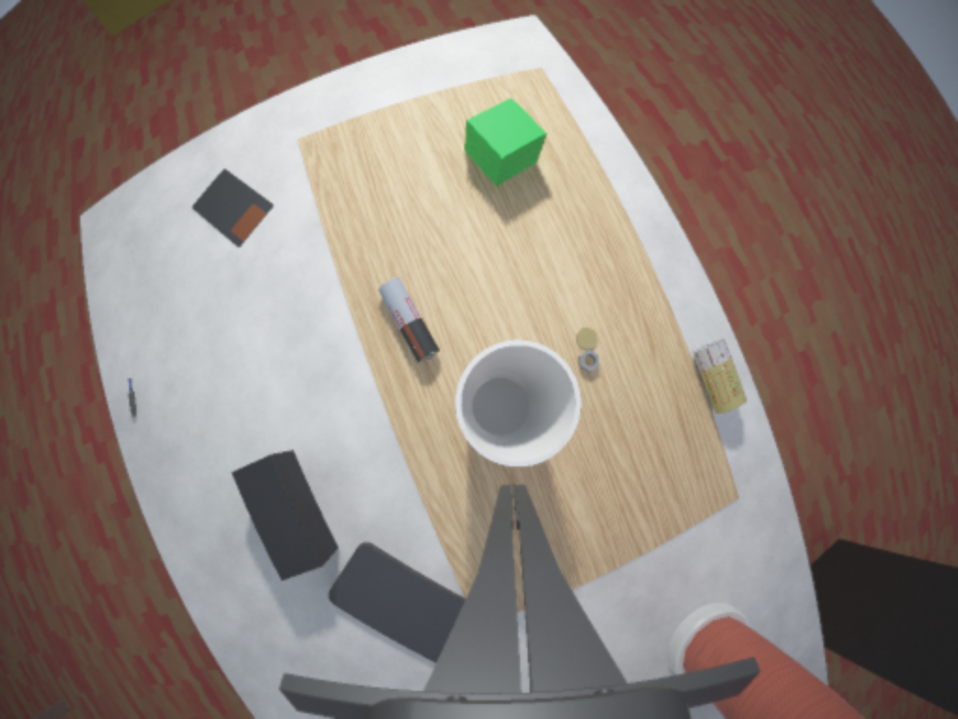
Operator: Teleop check — nudging the hand 0.15m forward, would it still be short of the battery at x=408, y=319?
Robot: yes
Operator: how far in front of the tool tip is the block at x=504, y=141, along the approach
Report lengths in m.
Robot: 0.251m or so.
Operator: From the wrist camera, does the cup at x=517, y=403 show up left or right of the gripper?
Robot: For the cup at x=517, y=403, it's right.
Operator: From fingertips to the battery at x=721, y=377, what's the distance (m)?
Robot: Something like 0.269m.
Operator: how should u move the fingers to reach the phone at x=397, y=600 (side, height, depth)
Report lengths in m.
Robot: 0.083m left, 0.202m down and 0.085m forward to reach the phone at x=397, y=600.
Operator: How far forward of the tool tip is the box at x=285, y=513, along the tool axis (m)?
Robot: 0.085m.
